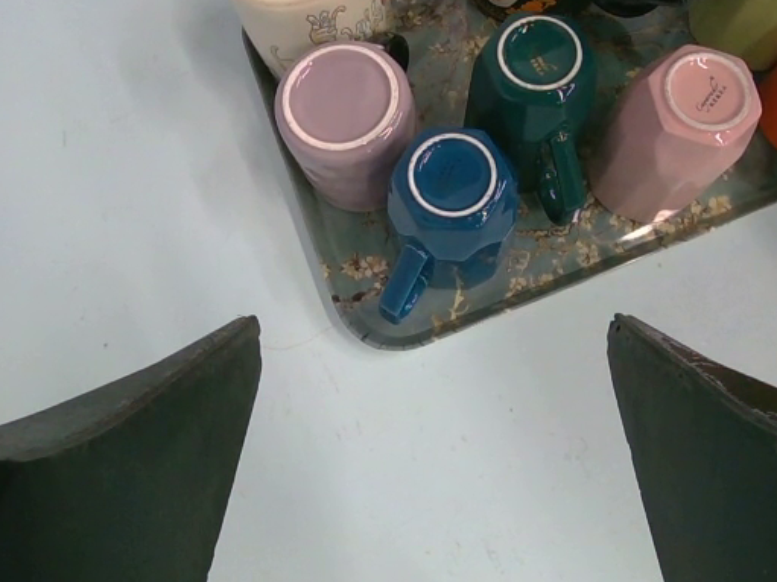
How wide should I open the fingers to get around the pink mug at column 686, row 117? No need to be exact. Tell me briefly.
7 cm, roughly.
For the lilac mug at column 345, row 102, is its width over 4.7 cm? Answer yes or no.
Yes.
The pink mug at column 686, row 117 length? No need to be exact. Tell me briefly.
Roughly 13 cm.
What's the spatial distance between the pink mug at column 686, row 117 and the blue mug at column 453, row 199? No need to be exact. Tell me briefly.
13 cm or so.
